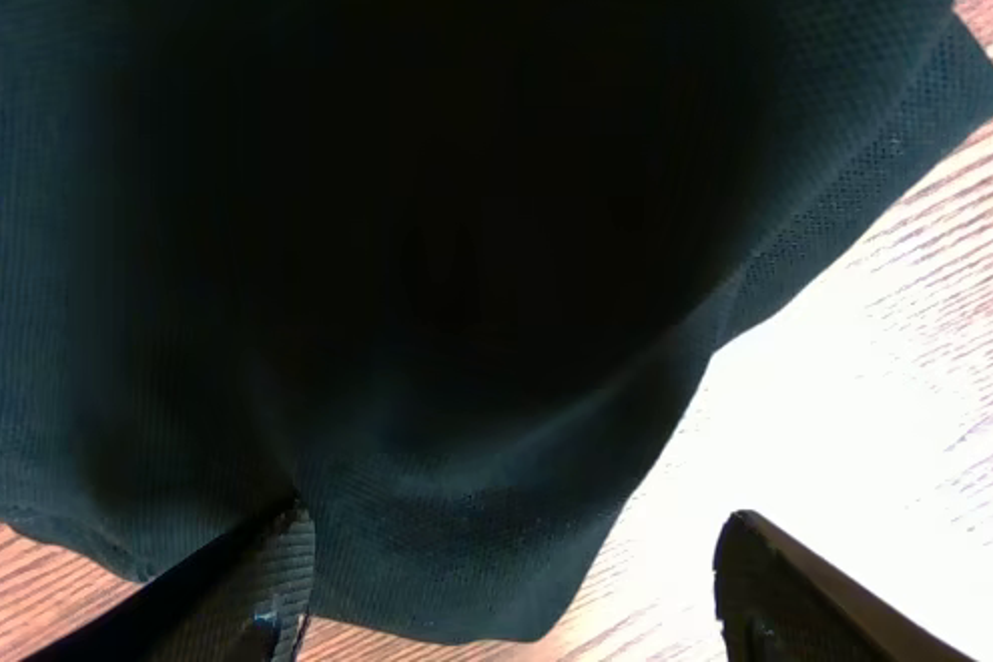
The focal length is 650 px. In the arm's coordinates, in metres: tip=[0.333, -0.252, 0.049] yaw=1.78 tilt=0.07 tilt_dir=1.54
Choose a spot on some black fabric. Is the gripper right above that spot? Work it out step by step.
Black fabric: at (217, 247)
Where the gripper would land: (499, 340)
Error right in the image ~ -0.044 m
Error up in the image ~ 0.036 m
Image right, in the arm's axes = (cos(yaw), sin(yaw)) = (cos(1.78), sin(1.78)) = (-0.208, 0.978)
Image up, in the arm's axes = (-sin(yaw), cos(yaw)) = (-0.978, -0.208)
Move = error right * image right + error up * image up = -0.044 * (-0.208, 0.978) + 0.036 * (-0.978, -0.208) = (-0.026, -0.051) m
Target = tip + move = (0.333, -0.252) + (-0.026, -0.051) = (0.307, -0.303) m
Distance to move = sqrt((-0.026)**2 + (-0.051)**2) = 0.057 m
Lined up (within 0.02 m)? 0.057 >= 0.02, so no
